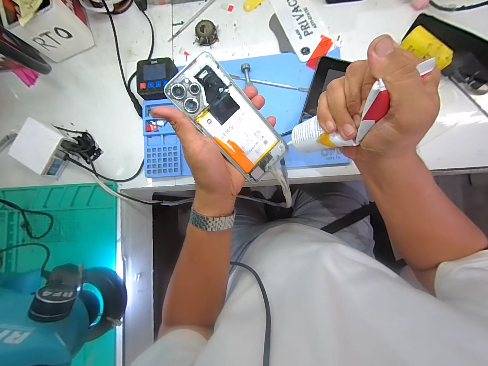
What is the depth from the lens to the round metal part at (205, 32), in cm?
41.6
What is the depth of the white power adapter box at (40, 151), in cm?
41.9
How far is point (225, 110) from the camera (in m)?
0.273
